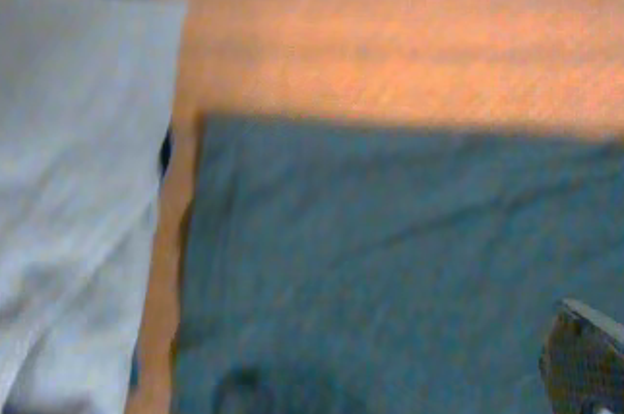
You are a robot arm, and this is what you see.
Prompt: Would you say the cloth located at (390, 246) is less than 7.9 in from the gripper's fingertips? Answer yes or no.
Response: no

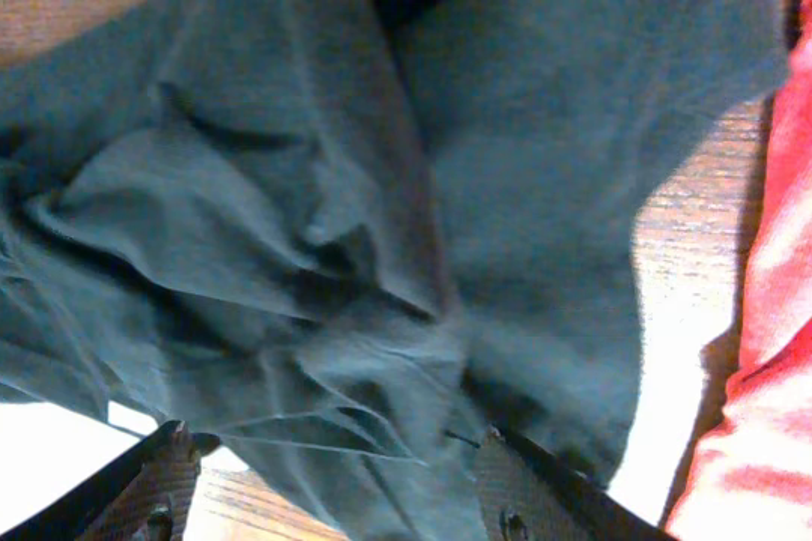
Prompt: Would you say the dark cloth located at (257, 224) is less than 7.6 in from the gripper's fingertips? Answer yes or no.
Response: yes

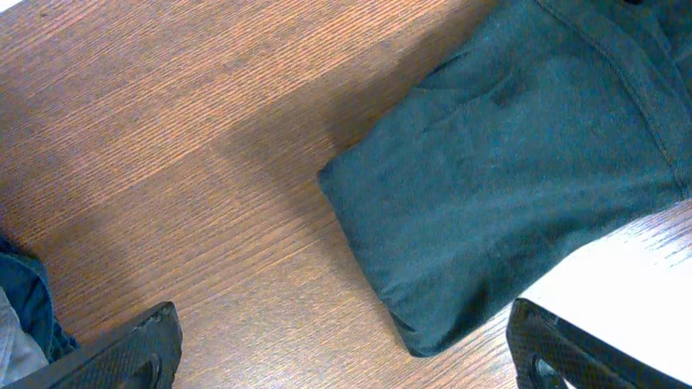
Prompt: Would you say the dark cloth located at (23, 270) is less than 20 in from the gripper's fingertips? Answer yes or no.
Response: yes

